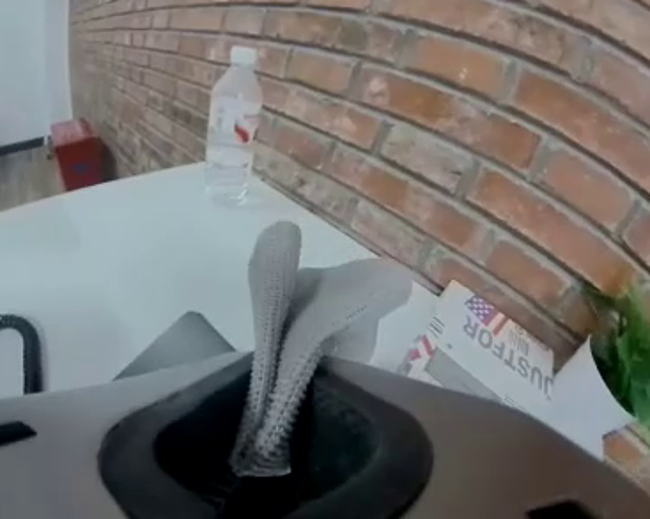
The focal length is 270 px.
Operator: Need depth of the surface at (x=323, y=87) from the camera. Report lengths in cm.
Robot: The distance between the lens and the surface at (x=323, y=87) is 34.1 centimeters.
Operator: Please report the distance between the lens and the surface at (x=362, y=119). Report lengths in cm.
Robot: The surface at (x=362, y=119) has a depth from the camera of 33.5 centimeters.
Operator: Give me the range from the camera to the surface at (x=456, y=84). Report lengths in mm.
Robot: The surface at (x=456, y=84) appears at a camera distance of 258 millimeters.
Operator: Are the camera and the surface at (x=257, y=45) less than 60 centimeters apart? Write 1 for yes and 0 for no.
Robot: 1
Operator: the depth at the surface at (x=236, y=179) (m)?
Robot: The distance between the lens and the surface at (x=236, y=179) is 0.355 meters.
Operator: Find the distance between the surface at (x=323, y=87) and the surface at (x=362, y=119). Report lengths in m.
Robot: Going straight from the surface at (x=323, y=87) to the surface at (x=362, y=119) covers 0.079 meters.
